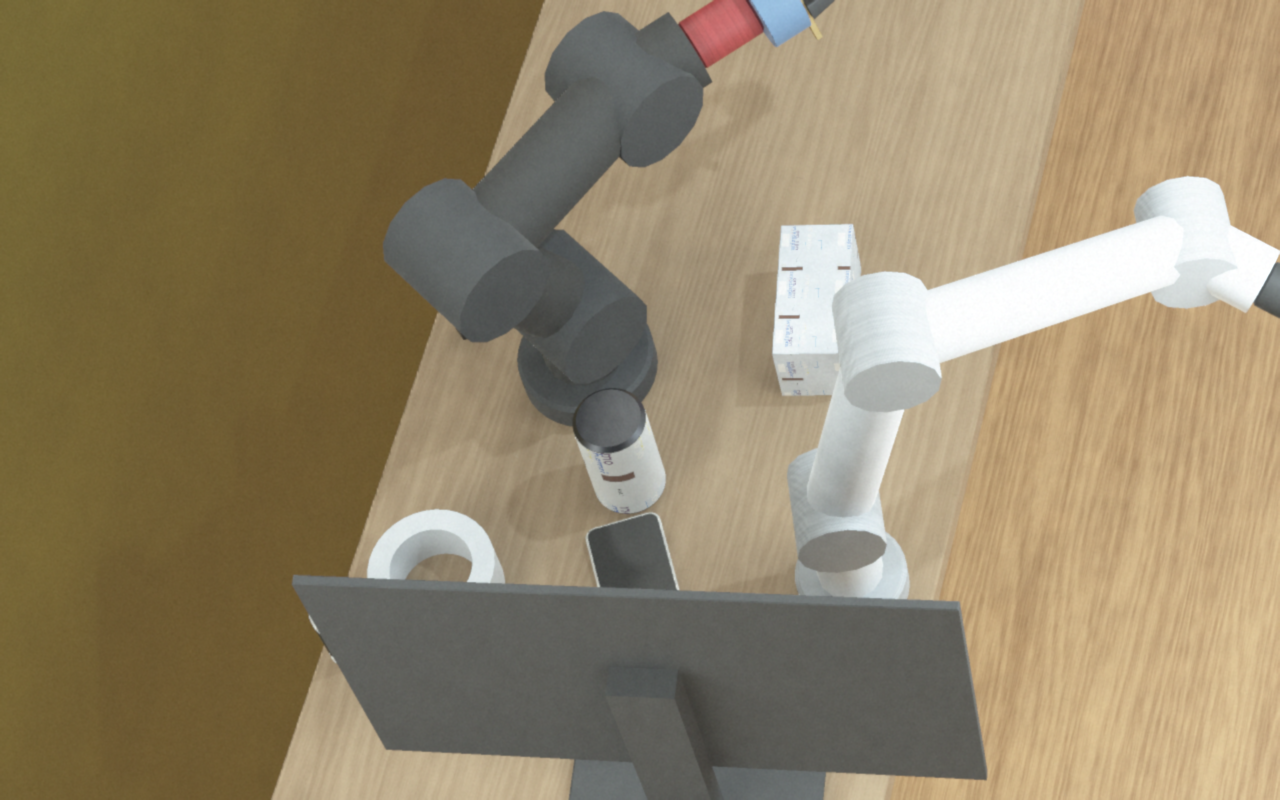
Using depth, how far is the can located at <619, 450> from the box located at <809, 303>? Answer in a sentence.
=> I'd say 0.24 metres.
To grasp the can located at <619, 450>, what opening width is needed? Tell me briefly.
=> Looks like 0.06 metres.
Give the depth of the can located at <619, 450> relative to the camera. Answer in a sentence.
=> Its depth is about 2.74 metres.
